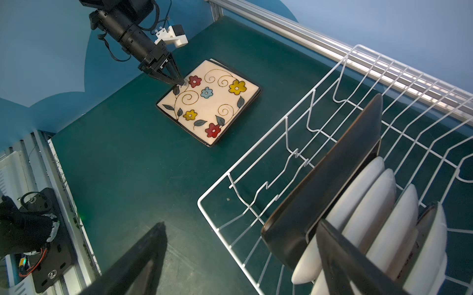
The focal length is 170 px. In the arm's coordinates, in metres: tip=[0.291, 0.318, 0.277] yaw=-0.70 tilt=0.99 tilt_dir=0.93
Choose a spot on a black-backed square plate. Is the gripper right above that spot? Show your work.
Black-backed square plate: pixel (332, 184)
Spot straight below the gripper: (249, 232)
Gap right in the picture ≈ 0.090 m
Gap up in the picture ≈ 0.038 m
Picture right, in the arm's axes = (cos(yaw), sin(yaw)) = (cos(-0.70), sin(-0.70)) = (0.765, -0.644)
Picture up, in the arm's axes = (-sin(yaw), cos(yaw)) = (0.644, 0.765)
Move = gap right × picture right + gap up × picture up = 0.090 × (0.765, -0.644) + 0.038 × (0.644, 0.765) = (0.093, -0.029) m
Target = tip + move = (0.291, 0.318) + (0.093, -0.029) = (0.384, 0.289) m
Distance to move = √(0.093² + (-0.029)²) = 0.097 m
Lined up (within 0.02 m)? 0.097 ≥ 0.02, so no
